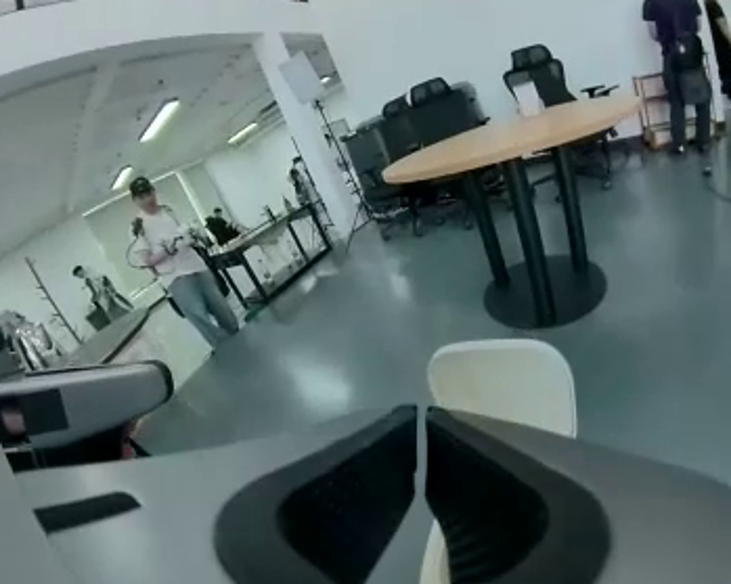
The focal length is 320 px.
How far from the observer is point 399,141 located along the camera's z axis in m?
2.482

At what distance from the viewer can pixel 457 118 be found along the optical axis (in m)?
2.129

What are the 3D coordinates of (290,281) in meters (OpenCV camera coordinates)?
(-0.691, -0.091, 2.904)

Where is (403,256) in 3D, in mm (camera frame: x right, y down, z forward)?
(269, -257, 2257)

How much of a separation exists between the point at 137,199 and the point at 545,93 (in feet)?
10.018

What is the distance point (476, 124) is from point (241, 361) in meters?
2.415

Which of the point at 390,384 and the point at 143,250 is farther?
the point at 143,250

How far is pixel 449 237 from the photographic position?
2.161 m

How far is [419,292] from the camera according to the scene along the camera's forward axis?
67.91 inches

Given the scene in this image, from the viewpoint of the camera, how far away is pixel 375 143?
2.615 m

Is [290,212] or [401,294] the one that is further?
[290,212]

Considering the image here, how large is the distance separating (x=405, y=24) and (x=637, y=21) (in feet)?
6.709

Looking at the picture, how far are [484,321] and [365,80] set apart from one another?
2922mm

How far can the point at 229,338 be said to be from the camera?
8.231ft

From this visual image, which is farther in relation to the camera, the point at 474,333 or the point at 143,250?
the point at 143,250

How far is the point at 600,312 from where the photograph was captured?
0.960 metres

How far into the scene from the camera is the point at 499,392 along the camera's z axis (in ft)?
1.166
